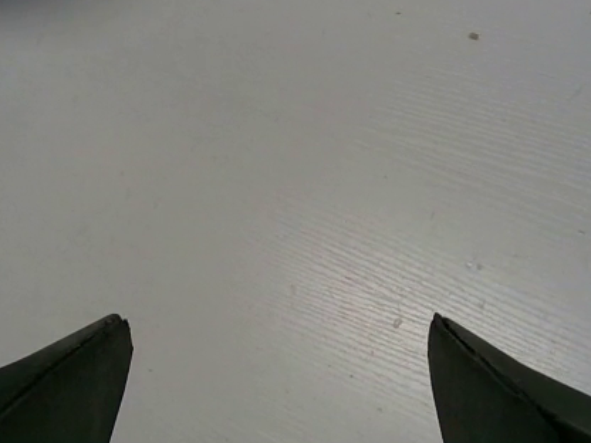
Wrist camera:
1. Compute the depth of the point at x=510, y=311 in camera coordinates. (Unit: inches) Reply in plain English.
Looking through the camera, the point at x=510, y=311 is about 11.6 inches away.
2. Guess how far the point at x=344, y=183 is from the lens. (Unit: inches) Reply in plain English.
The depth of the point at x=344, y=183 is 13.8 inches.
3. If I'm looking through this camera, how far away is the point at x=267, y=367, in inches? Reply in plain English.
The camera depth at the point at x=267, y=367 is 12.4 inches.
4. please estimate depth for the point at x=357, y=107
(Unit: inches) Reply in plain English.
The point at x=357, y=107 appears at a camera distance of 14.6 inches.
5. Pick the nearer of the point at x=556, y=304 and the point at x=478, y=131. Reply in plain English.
The point at x=556, y=304 and the point at x=478, y=131 differ in depth, and the closer of them is the point at x=556, y=304.
